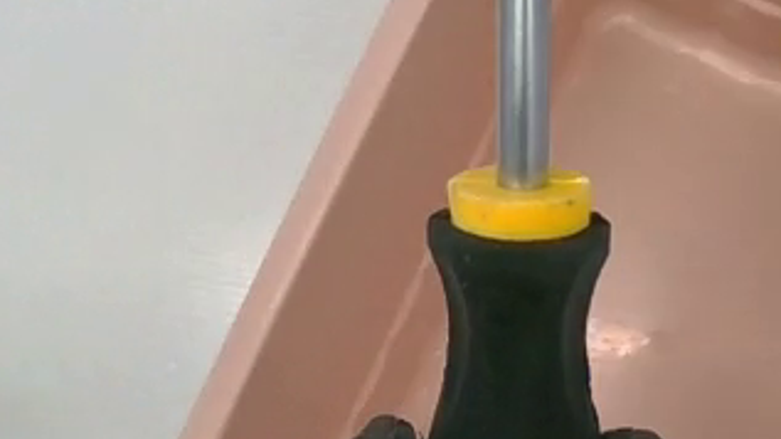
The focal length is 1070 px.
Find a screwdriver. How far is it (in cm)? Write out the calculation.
Pixel: (516, 235)
Edge pixels: (444, 292), (591, 294)
Apparent size = sqrt((591 - 444)**2 + (294 - 292)**2) = 147 px
Actual size ~ 1.7 cm
Depth = focal length * actual size / apparent size = 1070 * 1.7 / 147 = 12.4 cm
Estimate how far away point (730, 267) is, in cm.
42.6
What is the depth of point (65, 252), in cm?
46.1
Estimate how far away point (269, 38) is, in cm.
45.7
